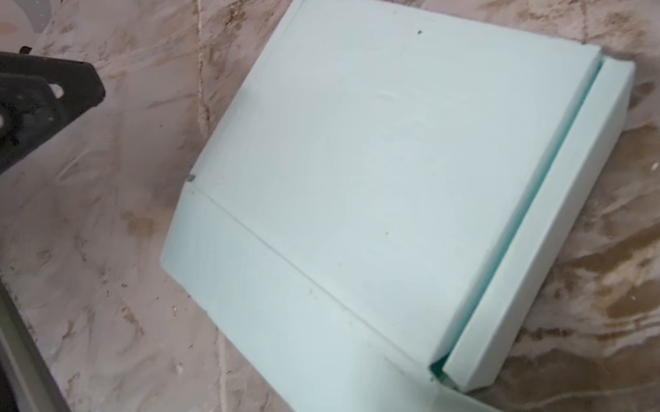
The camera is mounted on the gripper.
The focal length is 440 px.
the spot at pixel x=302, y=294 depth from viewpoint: 15 cm
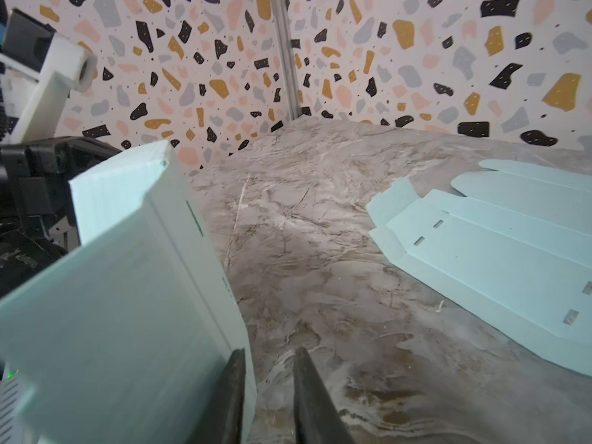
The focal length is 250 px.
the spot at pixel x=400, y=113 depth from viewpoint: 65 cm
